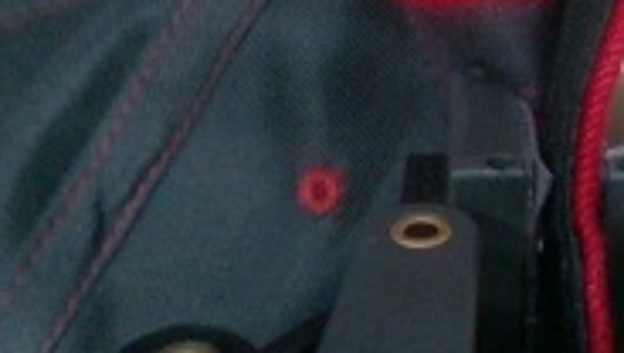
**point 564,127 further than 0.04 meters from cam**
yes

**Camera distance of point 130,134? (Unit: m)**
Depth: 0.13 meters.

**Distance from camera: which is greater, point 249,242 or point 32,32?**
Probably point 32,32.

